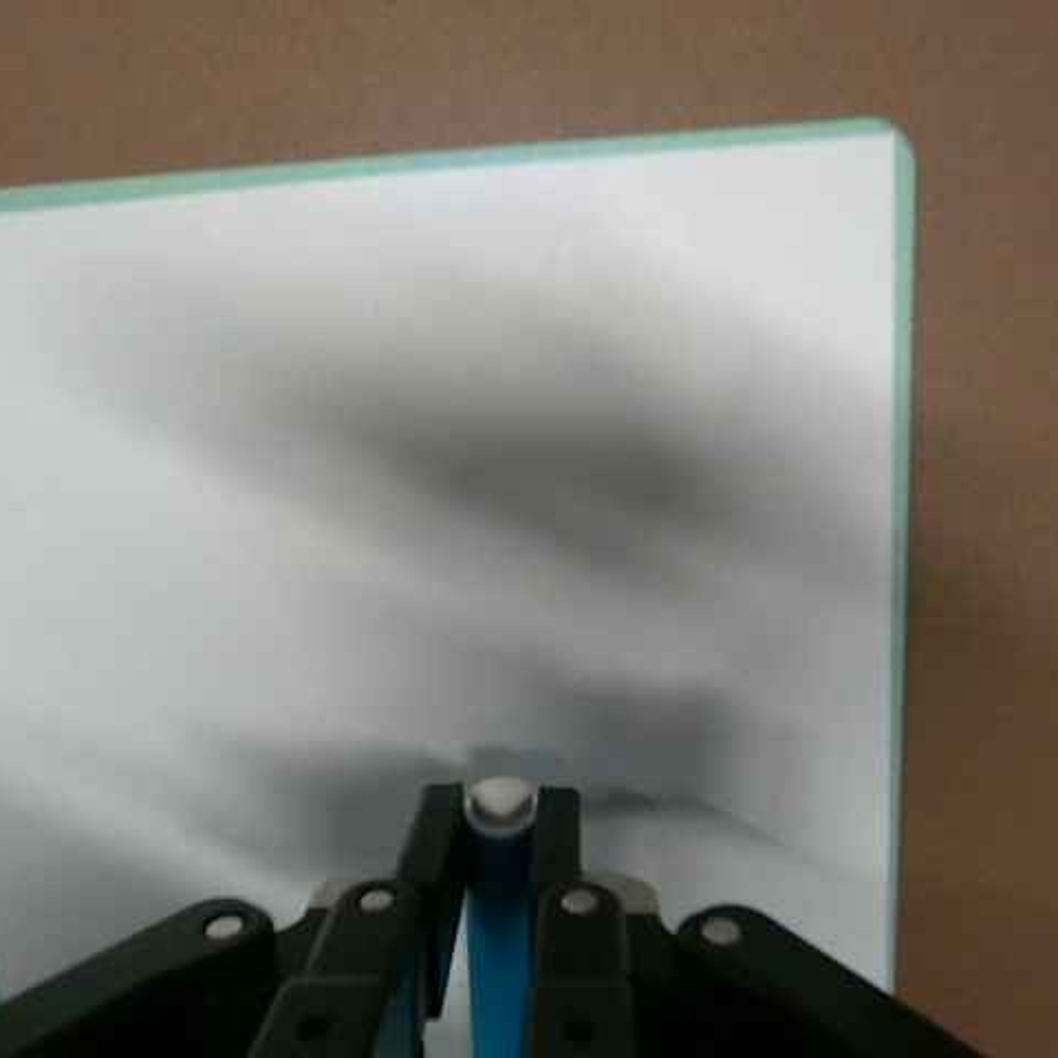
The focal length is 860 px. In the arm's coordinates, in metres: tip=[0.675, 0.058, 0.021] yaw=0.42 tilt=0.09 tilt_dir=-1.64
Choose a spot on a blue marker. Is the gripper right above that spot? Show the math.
Blue marker: pixel (501, 937)
Going straight down, the gripper lands at: (504, 843)
Gap right in the picture ≈ 0.000 m
Gap up in the picture ≈ -0.009 m
Picture right, in the arm's axes = (cos(yaw), sin(yaw)) = (cos(0.42), sin(0.42)) = (0.913, 0.408)
Picture up, in the arm's axes = (-sin(yaw), cos(yaw)) = (-0.408, 0.913)
Move = gap right · picture right + gap up · picture up = 0.000 · (0.913, 0.408) + (-0.009) · (-0.408, 0.913) = (0.004, -0.008) m
Target = tip + move = (0.675, 0.058) + (0.004, -0.008) = (0.679, 0.050) m
Distance to move = √(0.004² + (-0.008)²) = 0.009 m
Lined up (within 0.02 m)? 0.009 < 0.02, so yes
